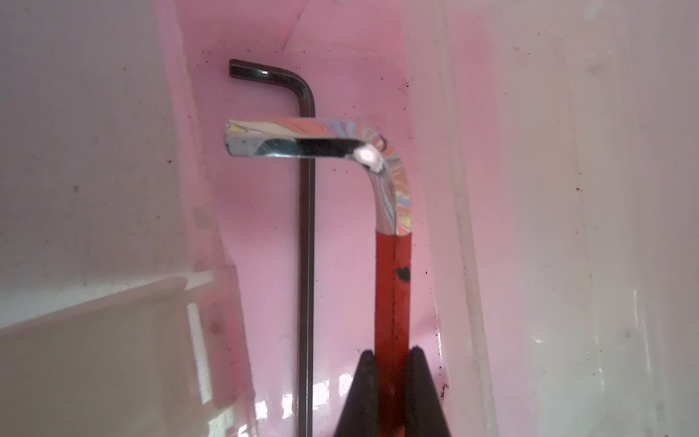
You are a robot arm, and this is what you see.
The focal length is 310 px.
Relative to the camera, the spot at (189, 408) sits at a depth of 10.9 cm.
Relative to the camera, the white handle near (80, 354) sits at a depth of 9.3 cm.
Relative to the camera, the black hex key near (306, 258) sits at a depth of 18.5 cm.
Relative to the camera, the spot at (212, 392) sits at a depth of 11.1 cm.
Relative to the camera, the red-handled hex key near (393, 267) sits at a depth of 8.6 cm.
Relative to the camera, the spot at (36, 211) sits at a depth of 14.4 cm.
